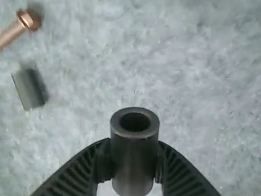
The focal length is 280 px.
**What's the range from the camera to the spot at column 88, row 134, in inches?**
Looks like 10.2 inches.

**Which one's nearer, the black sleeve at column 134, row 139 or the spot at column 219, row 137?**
The black sleeve at column 134, row 139.

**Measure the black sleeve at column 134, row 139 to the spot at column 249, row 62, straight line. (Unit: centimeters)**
Around 15.5 centimeters, point to point.

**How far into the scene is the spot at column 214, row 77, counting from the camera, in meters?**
I'd say 0.227 meters.

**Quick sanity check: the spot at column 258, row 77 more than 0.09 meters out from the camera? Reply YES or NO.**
YES.

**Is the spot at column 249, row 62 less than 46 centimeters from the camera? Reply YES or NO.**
YES.

